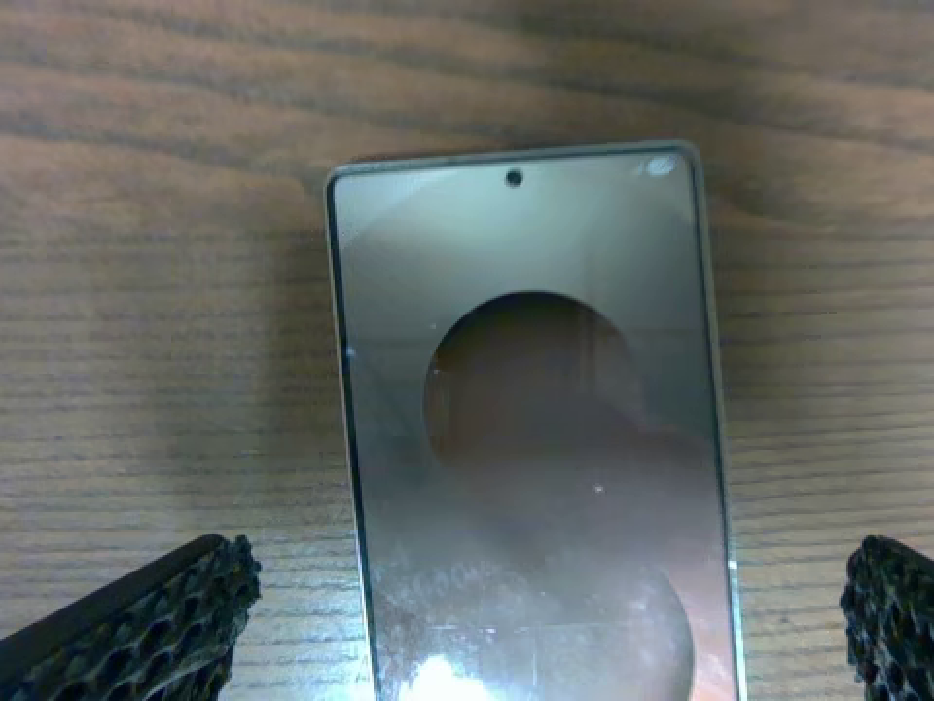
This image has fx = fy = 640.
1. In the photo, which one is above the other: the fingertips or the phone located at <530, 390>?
The phone located at <530, 390>
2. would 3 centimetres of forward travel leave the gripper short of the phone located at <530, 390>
Yes
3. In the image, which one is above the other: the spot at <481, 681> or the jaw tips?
The jaw tips
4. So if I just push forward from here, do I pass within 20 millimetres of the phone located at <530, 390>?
Yes
